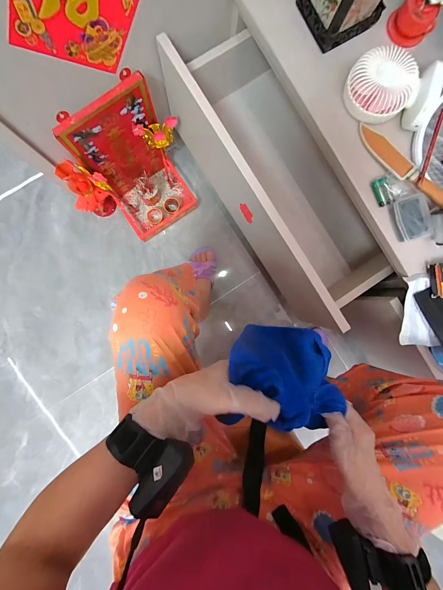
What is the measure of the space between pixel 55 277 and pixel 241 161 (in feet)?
2.191

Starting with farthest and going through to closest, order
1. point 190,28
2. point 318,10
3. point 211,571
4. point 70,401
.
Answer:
1. point 70,401
2. point 190,28
3. point 318,10
4. point 211,571

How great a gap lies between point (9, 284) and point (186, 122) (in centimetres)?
69.7

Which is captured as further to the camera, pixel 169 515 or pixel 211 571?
pixel 169 515

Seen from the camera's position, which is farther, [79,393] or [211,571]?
[79,393]

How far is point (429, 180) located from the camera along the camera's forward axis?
1.430 ft

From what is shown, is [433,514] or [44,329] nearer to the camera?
[433,514]

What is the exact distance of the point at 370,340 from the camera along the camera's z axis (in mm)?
567

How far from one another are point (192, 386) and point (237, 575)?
181 mm

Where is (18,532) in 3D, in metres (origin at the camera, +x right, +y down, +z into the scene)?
(-0.194, 0.227, 0.233)

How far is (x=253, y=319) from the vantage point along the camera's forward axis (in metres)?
0.794

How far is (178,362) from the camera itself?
1.055ft

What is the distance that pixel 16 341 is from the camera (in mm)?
745

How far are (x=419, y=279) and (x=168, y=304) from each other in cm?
45.0

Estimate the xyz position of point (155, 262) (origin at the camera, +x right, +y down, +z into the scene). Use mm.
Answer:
(-207, -102, 765)

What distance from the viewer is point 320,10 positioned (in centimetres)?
40.0

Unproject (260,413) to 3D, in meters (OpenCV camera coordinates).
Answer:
(0.037, 0.112, 0.230)

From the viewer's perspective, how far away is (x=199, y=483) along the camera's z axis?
364mm

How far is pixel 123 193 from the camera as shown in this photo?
74.7 centimetres

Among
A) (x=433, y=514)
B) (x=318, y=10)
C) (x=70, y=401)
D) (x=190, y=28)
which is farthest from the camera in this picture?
(x=70, y=401)

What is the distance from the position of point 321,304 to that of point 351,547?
1.118 ft

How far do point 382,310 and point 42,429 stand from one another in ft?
3.299

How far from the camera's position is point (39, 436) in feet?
2.500
